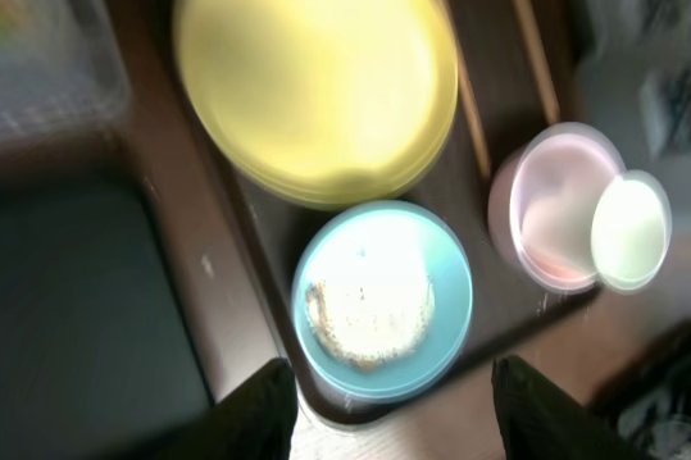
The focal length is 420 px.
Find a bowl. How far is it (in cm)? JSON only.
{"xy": [385, 227], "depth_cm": 29.1}
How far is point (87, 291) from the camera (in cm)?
24.1
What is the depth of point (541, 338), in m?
0.368
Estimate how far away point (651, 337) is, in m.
0.421
